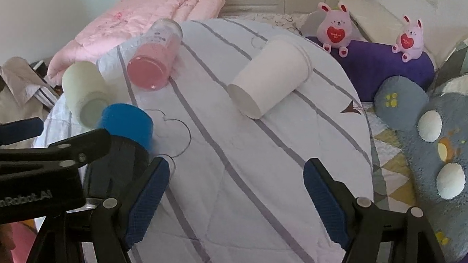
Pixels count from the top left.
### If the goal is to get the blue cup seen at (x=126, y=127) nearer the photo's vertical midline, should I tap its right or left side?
left

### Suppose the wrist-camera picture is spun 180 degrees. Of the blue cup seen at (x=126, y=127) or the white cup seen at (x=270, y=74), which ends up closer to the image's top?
the blue cup

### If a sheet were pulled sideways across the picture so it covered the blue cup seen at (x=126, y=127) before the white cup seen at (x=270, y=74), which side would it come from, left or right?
left

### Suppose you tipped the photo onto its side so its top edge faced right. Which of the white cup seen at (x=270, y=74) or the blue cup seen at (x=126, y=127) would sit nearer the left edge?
the blue cup

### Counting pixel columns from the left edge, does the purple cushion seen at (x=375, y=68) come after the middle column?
yes

